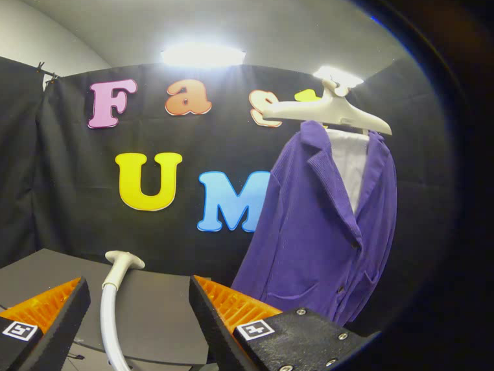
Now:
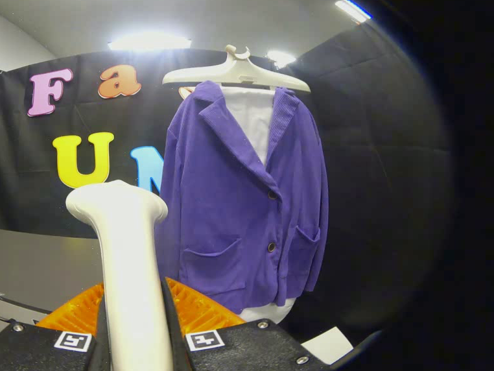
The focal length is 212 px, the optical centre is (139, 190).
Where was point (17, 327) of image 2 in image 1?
on the gripper
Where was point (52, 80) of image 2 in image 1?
[115, 90]
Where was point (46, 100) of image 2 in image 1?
[108, 112]
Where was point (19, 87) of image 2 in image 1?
[77, 95]
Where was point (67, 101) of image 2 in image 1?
[131, 115]
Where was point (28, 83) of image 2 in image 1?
[88, 92]
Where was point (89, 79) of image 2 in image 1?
[155, 93]
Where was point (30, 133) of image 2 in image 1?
[91, 147]
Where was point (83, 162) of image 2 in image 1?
[147, 182]
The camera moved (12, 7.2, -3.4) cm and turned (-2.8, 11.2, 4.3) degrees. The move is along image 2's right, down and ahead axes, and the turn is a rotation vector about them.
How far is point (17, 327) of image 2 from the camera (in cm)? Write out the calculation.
Same point in image 1: it moves with the camera, so can't triangulate
Estimated depth ≈ 6.1 cm
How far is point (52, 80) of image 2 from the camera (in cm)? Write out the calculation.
Same point in image 1: (115, 90)
Lens distortion: too large to triangulate
Estimated depth ≈ 96.0 cm
